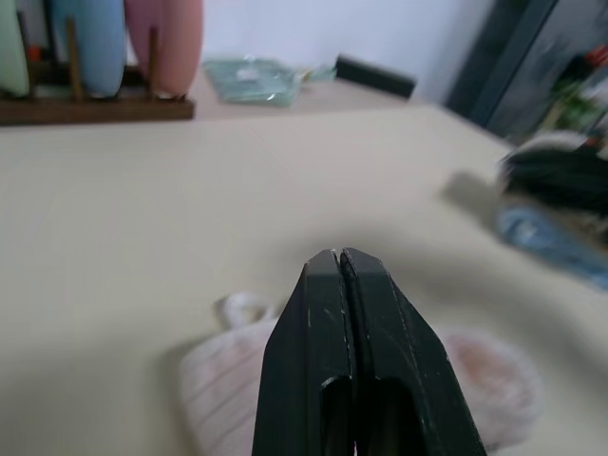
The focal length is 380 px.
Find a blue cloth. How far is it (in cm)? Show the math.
Pixel: (524, 227)
Endpoints: (547, 260), (563, 227)
Span in pixels = sqrt((563 - 547)^2 + (260 - 227)^2) = 37 px
Real span: about 4.0 cm
Distance = focal length * real span / span in pixels = 380 * 4.0 / 37 = 41.1 cm
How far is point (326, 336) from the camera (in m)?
0.063
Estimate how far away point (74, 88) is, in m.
0.351
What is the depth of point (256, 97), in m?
0.517
